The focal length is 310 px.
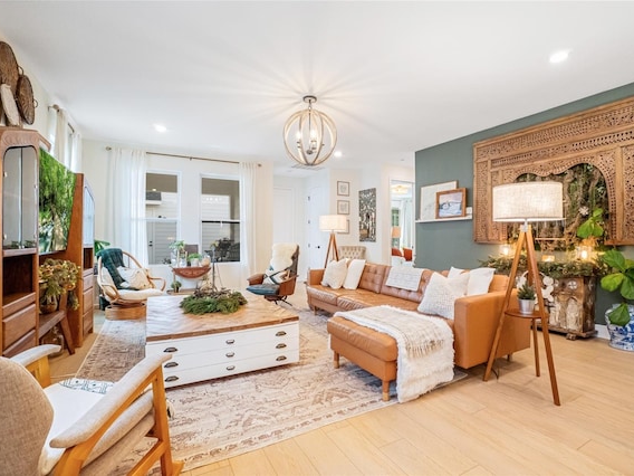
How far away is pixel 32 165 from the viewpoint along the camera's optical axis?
2203 mm

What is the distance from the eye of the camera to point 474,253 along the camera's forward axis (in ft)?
15.8

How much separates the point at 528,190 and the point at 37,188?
3.52 metres

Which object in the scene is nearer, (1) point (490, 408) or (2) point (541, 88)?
(1) point (490, 408)

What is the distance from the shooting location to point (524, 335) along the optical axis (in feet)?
9.10

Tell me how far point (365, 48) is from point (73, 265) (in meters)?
3.36

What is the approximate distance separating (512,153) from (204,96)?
161 inches

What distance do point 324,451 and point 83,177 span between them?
3582mm

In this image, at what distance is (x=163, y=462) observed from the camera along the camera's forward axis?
4.83ft

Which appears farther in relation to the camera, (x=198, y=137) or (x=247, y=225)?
(x=247, y=225)

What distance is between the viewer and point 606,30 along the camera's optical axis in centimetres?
236

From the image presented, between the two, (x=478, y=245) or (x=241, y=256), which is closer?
(x=478, y=245)

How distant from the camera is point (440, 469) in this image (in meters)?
1.53

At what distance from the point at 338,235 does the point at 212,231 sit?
9.25ft

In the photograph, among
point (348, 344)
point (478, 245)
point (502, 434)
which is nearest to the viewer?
point (502, 434)

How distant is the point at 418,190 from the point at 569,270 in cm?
299

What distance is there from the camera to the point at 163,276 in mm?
5940

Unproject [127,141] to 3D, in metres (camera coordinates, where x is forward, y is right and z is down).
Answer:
(5.51, -3.26, -1.67)

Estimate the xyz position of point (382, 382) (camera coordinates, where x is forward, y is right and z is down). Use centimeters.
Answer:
(239, 51, 111)

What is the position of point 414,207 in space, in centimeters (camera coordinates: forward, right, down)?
(606, 192, -60)

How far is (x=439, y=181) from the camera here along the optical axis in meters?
5.40

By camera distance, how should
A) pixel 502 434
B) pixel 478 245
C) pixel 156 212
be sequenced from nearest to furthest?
1. pixel 502 434
2. pixel 478 245
3. pixel 156 212

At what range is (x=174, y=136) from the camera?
17.1ft
